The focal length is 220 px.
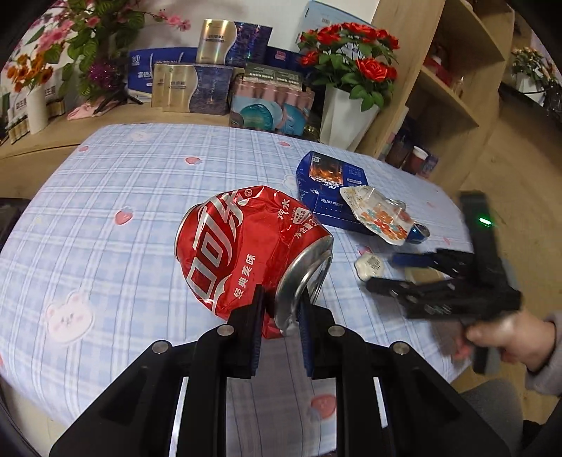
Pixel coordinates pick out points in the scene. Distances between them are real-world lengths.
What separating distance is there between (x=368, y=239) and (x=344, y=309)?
0.133 m

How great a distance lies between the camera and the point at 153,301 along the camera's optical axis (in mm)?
163

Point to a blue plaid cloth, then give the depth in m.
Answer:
[105,210], 0.209 m

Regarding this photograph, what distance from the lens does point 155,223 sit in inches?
8.68

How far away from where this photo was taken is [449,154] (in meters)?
0.659

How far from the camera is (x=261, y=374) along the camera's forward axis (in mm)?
148

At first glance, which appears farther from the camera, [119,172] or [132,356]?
[119,172]

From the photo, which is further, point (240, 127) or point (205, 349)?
point (240, 127)

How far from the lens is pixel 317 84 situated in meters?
0.486

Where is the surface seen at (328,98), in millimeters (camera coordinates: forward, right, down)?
(526, 141, -391)

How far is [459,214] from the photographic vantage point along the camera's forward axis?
579mm

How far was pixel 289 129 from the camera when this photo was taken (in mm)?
510

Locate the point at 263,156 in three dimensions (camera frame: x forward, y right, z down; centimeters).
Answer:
(39.7, -3.0, -14.9)

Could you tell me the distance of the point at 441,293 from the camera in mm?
137

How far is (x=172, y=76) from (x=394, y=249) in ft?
2.387

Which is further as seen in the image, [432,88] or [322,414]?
[432,88]

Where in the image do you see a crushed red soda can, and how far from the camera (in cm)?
(242, 246), 12.6 cm

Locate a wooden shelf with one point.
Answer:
(453, 98)

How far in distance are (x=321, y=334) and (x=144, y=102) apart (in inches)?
34.76

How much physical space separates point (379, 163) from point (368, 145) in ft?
0.255
